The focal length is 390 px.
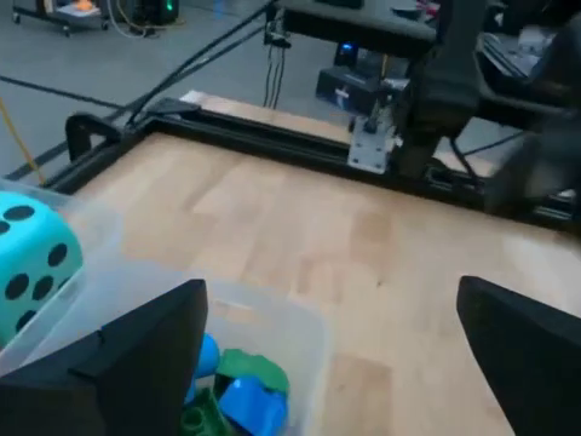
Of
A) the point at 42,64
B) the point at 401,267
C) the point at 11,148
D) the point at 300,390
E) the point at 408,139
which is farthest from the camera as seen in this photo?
the point at 42,64

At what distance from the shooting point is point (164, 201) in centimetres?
43.2

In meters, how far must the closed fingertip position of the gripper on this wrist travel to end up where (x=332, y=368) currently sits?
0.213

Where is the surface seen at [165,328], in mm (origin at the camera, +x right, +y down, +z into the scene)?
(-26, 23, 80)

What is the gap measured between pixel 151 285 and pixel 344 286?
183 mm

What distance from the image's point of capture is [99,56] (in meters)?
3.247

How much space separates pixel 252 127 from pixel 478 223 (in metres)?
0.340

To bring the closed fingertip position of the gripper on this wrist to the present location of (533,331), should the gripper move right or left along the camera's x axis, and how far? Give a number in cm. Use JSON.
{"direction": "right", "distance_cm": 3.7}

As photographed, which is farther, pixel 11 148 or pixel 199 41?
pixel 199 41

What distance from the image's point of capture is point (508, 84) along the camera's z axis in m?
0.760

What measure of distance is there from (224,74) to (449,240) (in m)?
3.269

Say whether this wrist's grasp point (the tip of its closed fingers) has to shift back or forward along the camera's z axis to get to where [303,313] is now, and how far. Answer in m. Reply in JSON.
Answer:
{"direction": "forward", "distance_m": 0.137}

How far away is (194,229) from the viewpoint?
1.321ft

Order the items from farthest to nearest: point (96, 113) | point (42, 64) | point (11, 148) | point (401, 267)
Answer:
point (42, 64) > point (96, 113) > point (11, 148) > point (401, 267)

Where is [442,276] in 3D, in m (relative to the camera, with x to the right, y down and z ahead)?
(0.158, 0.061, 0.405)

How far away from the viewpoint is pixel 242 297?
0.247m

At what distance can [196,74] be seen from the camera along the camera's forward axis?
327.2 centimetres

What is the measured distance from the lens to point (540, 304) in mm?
85

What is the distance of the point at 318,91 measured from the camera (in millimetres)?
3269

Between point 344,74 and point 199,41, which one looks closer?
point 344,74

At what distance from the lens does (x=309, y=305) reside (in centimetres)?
34.5

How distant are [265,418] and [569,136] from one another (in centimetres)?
19.7

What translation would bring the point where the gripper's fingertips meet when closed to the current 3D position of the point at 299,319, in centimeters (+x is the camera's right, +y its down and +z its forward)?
(-0.5, 4.4, 14.0)

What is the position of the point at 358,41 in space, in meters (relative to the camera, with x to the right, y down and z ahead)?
(0.143, -0.368, 0.820)

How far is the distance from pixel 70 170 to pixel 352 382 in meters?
0.360

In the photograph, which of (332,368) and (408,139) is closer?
(332,368)

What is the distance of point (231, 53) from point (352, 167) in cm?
375.7
